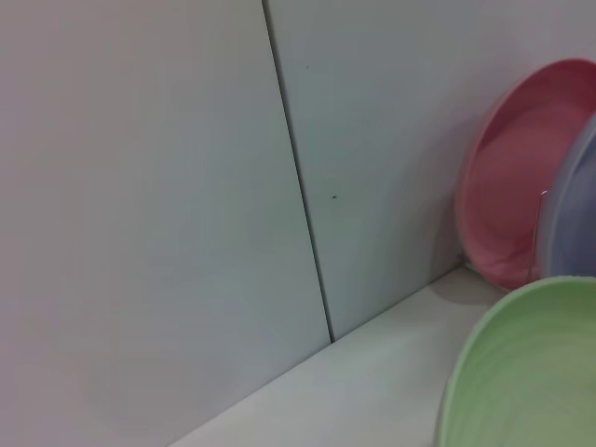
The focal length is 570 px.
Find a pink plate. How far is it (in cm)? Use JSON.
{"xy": [508, 205], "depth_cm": 51.4}
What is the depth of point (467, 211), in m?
0.478
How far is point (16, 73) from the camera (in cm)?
29.3
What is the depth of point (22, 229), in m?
0.323
